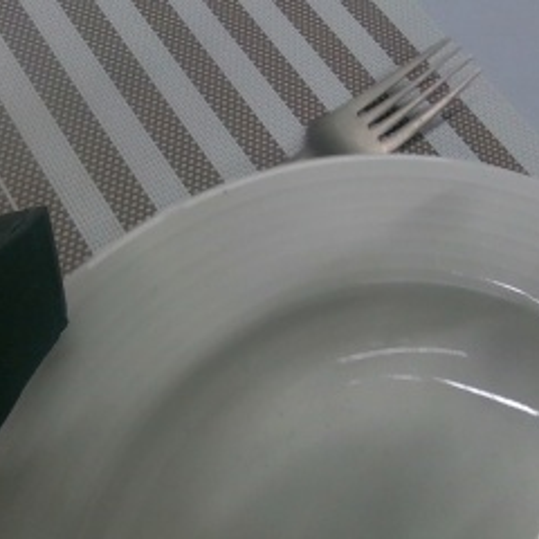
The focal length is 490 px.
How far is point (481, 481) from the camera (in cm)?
12.5
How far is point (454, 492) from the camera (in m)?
0.12
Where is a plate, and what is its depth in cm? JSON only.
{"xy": [302, 382], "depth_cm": 12.4}
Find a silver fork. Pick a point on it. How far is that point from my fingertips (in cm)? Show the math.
Where the fingertips would meet: at (295, 248), depth ≈ 10.8 cm
Silver fork: at (373, 122), depth ≈ 16.5 cm
Ahead = object depth - fingertip depth = 16.5 - 10.8 = 5.7 cm
Right of the fingertips ≈ 2.9 cm
Down from the fingertips ≈ -4.5 cm
Distance = √(ahead² + right² + down²) = √(5.7² + 2.9² + (-4.5)²) = 7.8 cm
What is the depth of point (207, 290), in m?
0.11
